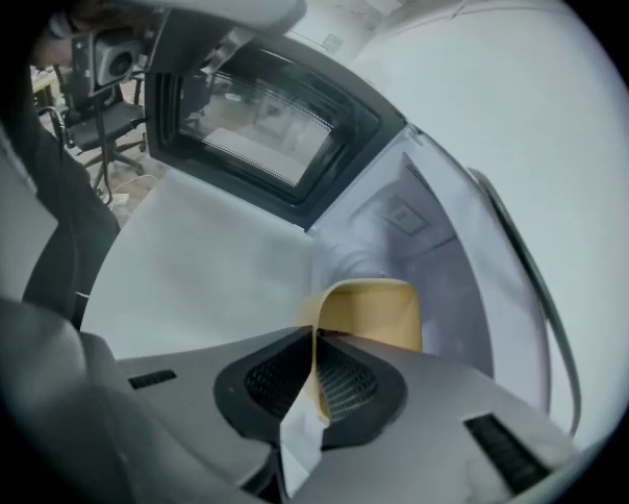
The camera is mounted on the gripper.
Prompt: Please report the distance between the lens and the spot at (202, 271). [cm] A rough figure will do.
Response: about 21 centimetres

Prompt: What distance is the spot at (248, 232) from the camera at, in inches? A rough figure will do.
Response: about 10 inches

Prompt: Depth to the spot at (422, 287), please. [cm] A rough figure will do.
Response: about 33 centimetres

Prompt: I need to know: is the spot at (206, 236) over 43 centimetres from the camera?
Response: nope

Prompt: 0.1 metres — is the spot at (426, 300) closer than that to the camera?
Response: nope

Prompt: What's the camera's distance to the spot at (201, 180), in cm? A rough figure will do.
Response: about 23 centimetres

